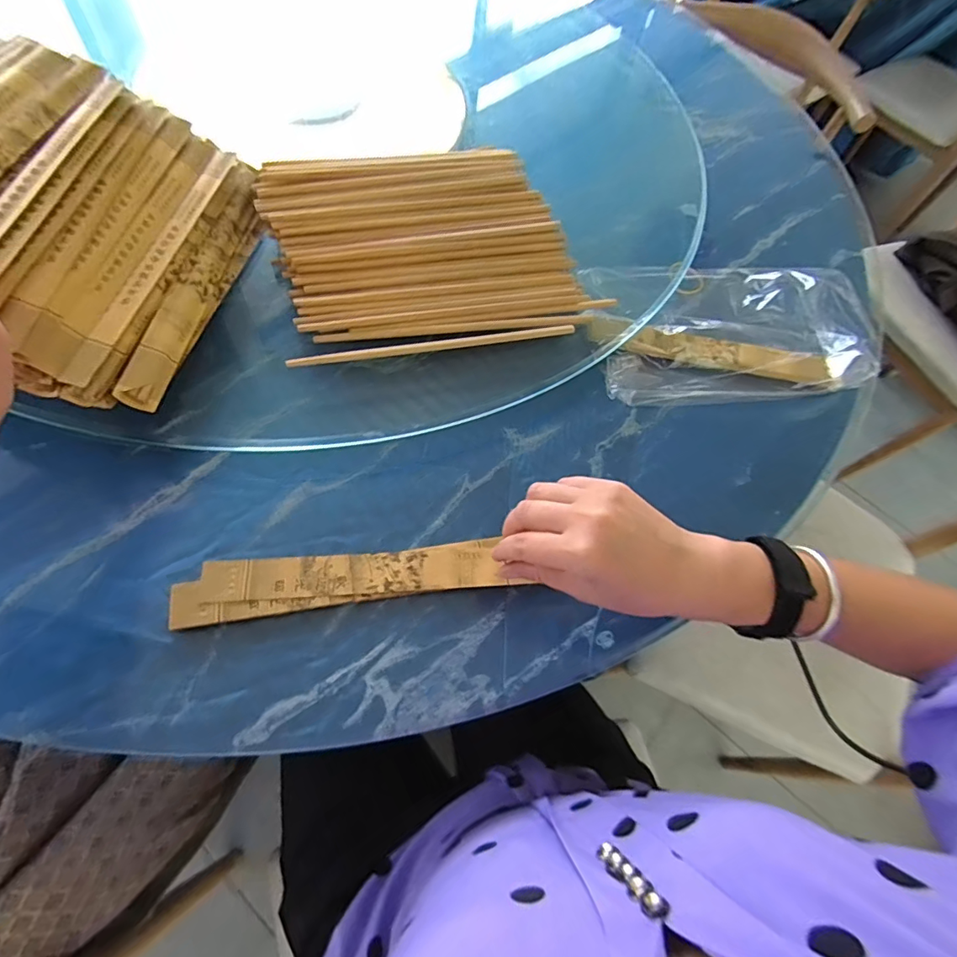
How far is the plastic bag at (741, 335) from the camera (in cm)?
52.3
